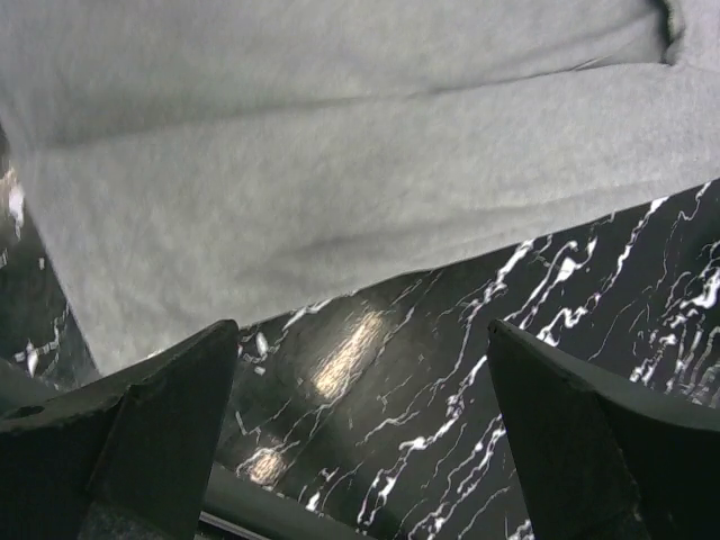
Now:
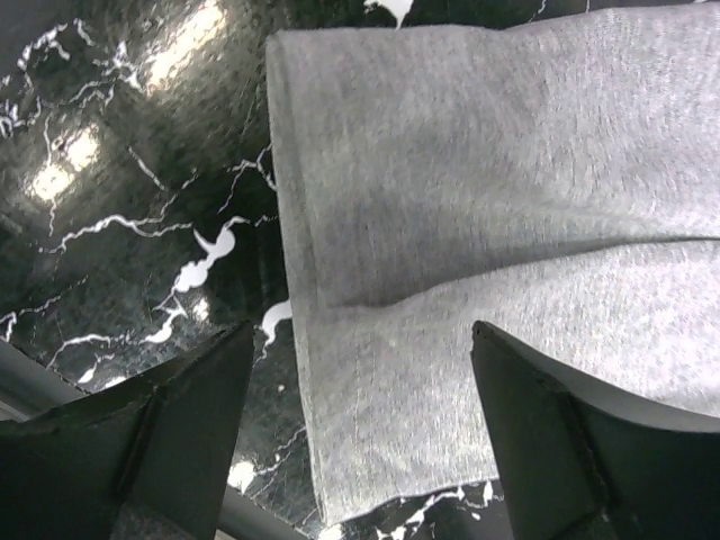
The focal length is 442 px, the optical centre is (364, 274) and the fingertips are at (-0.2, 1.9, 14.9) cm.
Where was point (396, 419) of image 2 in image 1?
[134, 260]
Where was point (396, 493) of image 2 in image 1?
[156, 333]
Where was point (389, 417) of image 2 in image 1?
[126, 258]
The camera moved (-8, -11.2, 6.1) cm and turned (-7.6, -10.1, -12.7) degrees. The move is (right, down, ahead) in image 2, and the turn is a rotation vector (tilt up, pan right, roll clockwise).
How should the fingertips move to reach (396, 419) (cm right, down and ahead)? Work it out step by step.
Match in image 1: (134, 260)
Lens distortion: small
With the camera's turn undone = (134, 260) rotated by (7.6, 10.1, 12.7) degrees = (236, 164)
Parallax in y = 164 - 419 = -255 px
Pixels from centre = 164 - 274 = -110 px
Depth = (focal length · move down - pixels from centre · move ahead) / parallax = (442 · (-11.2) - (-110) · 6.1) / (-255) = (-4950.4 - (-671)) / (-255) = -4279.4 / (-255) = 16.8 cm
Right of the camera = (x - centre x) · depth / focal length = (396 - 364) · 16.8 / 442 = 1.2 cm
Down from the camera = (y - centre y) · depth / focal length = (419 - 274) · 16.8 / 442 = 5.5 cm
From the fingertips = (right, down, depth) - fingertips = (1.2, 5.5, 16.8) - (-0.2, 1.9, 14.9) = (1.4, 3.6, 1.9) cm
Would closing now pinch that exact spot? no
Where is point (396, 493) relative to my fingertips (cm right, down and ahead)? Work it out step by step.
Match in image 1: (156, 333)
Lens distortion: small
With the camera's turn undone = (156, 333) rotated by (7.6, 10.1, 12.7) degrees = (244, 237)
Parallax in y = 237 - 493 = -256 px
Pixels from centre = 237 - 274 = -37 px
Depth = (focal length · move down - pixels from centre · move ahead) / parallax = (442 · (-11.2) - (-37) · 6.1) / (-256) = (-4950.4 - (-225.7)) / (-256) = -4724.7 / (-256) = 18.5 cm
Right of the camera = (x - centre x) · depth / focal length = (396 - 364) · 18.5 / 442 = 1.3 cm
Down from the camera = (y - centre y) · depth / focal length = (493 - 274) · 18.5 / 442 = 9.2 cm
From the fingertips = (right, down, depth) - fingertips = (1.3, 9.2, 18.5) - (-0.2, 1.9, 14.9) = (1.5, 7.3, 3.6) cm
Would closing now pinch that exact spot? no
